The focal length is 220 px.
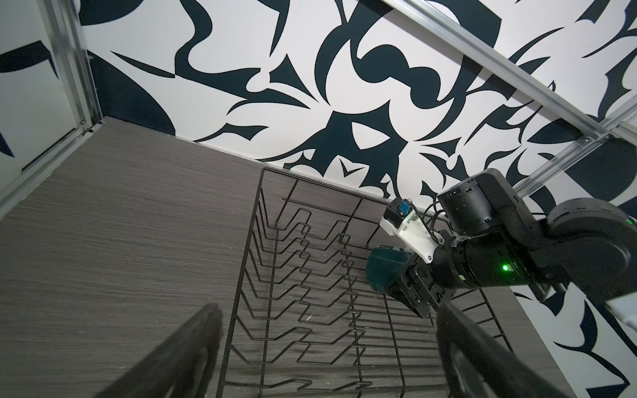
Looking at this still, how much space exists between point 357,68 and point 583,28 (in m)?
0.474

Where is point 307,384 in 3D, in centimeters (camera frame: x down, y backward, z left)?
(25.9, -31.6, 2.8)

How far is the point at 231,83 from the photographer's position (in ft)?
1.549

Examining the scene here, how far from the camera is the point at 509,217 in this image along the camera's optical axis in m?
0.233

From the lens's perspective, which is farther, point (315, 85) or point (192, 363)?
point (315, 85)

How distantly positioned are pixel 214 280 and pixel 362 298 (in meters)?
0.275

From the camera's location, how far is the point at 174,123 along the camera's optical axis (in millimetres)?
515

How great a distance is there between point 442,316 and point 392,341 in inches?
15.74

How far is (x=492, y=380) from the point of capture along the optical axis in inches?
2.48

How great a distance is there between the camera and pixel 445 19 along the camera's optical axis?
40.5 cm

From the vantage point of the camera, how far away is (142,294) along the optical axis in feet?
1.002

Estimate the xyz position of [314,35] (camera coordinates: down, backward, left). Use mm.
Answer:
(-280, -430, 25)

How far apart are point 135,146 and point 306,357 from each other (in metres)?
0.489

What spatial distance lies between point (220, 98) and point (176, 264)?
1.087ft

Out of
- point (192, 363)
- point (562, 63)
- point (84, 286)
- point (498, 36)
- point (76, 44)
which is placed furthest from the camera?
point (562, 63)

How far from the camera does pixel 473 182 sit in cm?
25.1

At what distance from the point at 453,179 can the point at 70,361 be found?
87.8 cm

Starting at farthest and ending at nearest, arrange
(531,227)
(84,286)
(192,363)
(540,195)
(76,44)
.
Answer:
1. (540,195)
2. (76,44)
3. (84,286)
4. (531,227)
5. (192,363)

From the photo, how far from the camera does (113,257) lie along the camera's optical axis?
1.044 feet

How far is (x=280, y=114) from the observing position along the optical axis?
20.83 inches

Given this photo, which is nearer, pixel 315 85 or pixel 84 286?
pixel 84 286

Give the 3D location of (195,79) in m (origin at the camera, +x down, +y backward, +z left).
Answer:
(-0.215, -0.459, 0.271)
